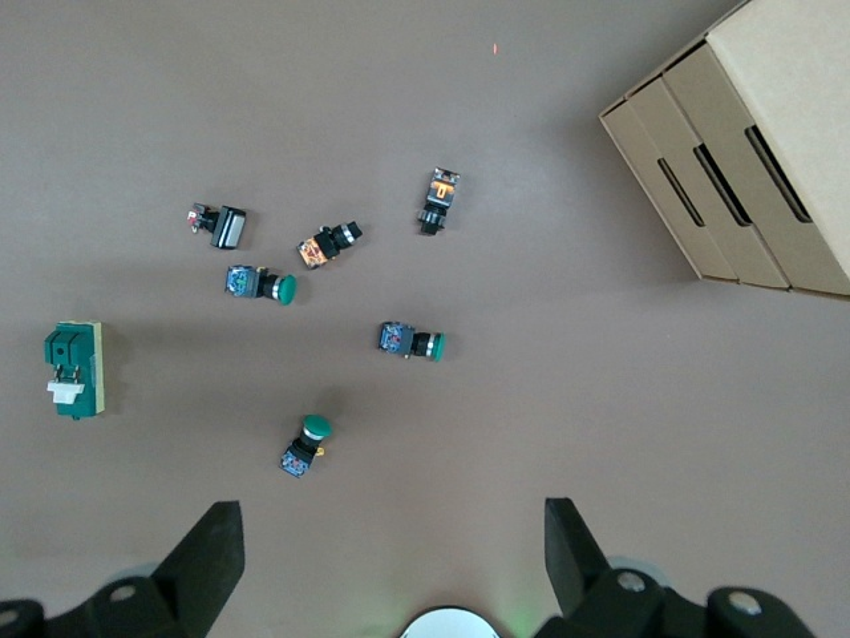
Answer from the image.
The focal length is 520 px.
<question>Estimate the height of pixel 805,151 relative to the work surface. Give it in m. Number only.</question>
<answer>0.252</answer>
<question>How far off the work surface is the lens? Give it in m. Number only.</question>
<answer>0.649</answer>
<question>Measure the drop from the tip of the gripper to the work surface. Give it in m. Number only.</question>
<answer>0.497</answer>
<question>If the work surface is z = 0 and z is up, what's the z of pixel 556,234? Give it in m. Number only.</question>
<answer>0.000</answer>
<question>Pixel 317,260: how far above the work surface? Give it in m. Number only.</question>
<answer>0.025</answer>
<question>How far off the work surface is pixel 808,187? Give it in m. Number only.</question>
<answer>0.251</answer>
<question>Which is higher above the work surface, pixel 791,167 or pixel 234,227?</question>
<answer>pixel 791,167</answer>
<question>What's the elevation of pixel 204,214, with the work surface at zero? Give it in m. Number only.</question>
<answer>0.017</answer>
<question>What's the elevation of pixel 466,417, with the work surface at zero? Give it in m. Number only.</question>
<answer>0.000</answer>
